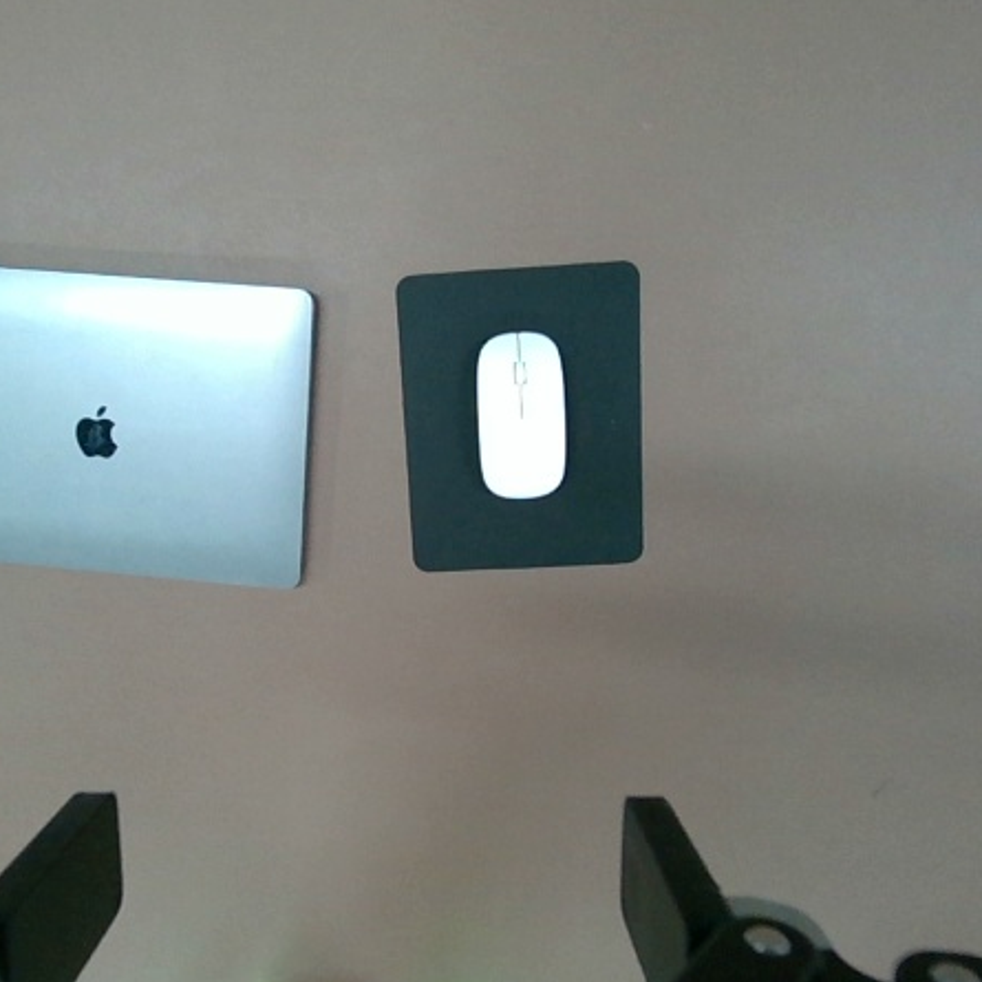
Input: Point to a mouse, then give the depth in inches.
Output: (521, 415), 22.6 inches
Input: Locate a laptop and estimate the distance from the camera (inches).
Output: (100, 422), 24.0 inches
